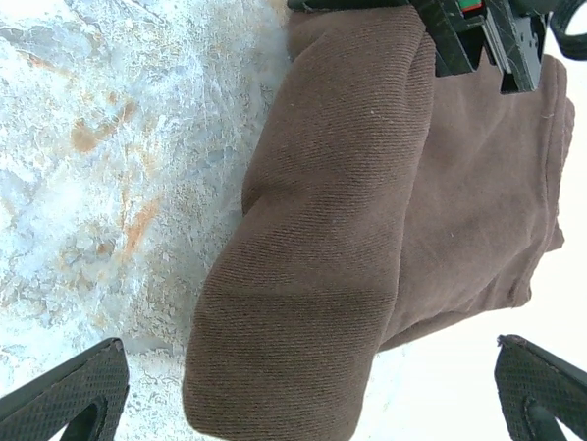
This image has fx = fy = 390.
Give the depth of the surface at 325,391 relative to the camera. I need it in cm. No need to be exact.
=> 14
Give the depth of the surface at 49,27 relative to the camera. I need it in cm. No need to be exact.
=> 15
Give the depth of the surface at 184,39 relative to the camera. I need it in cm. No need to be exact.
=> 18
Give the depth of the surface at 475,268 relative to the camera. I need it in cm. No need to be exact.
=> 27
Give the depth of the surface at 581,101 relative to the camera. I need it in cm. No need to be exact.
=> 44
